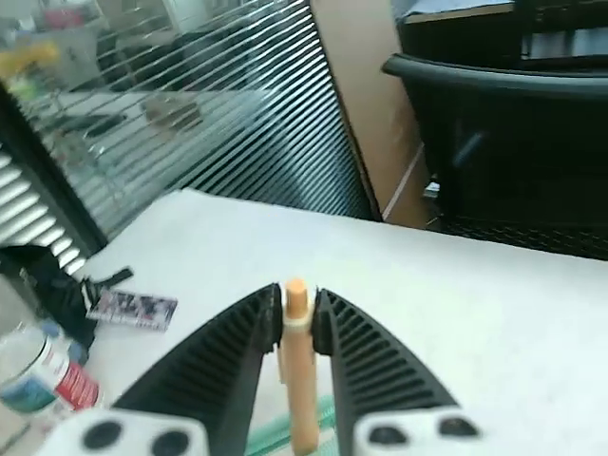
Straight-line distance, the small printed card @ [133, 308] to the bottle @ [38, 375]: 178 mm.
The z-distance from the camera to the black chair @ [513, 123] is 502 mm.
Pixel [29, 392] lies at a distance from the black chair @ [513, 123] of about 562 mm.
The real-world distance between pixel [458, 217] and pixel [185, 273] is approximately 447 mm.
